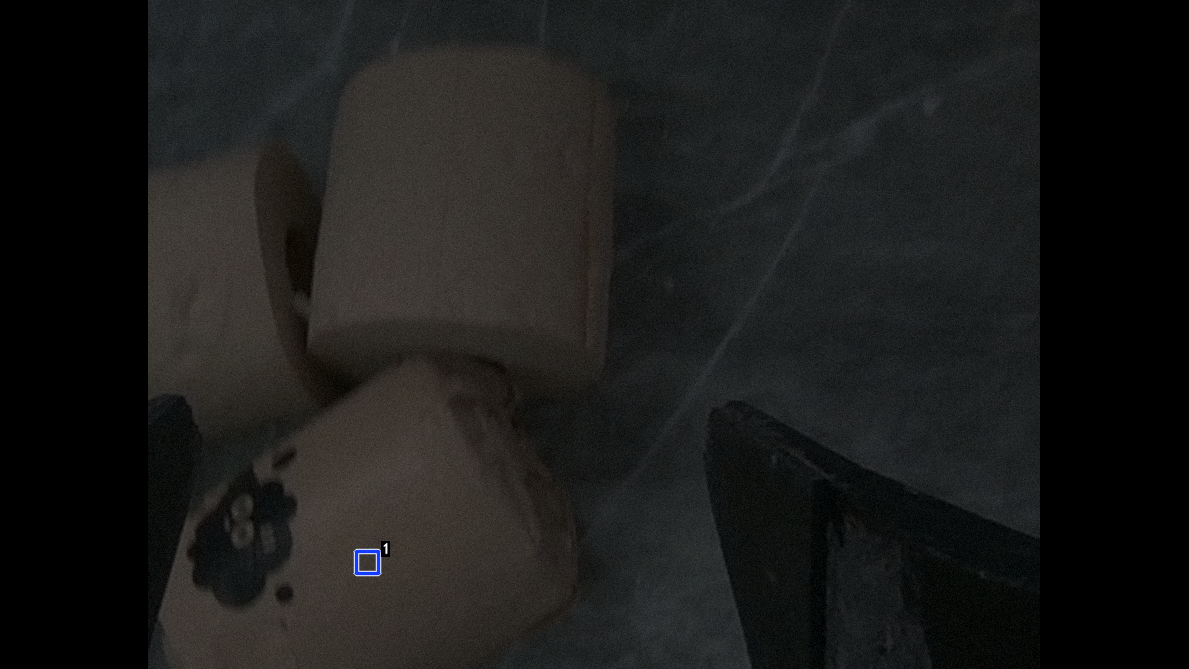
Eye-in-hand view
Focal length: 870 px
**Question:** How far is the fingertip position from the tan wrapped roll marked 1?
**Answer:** 13.1 centimetres

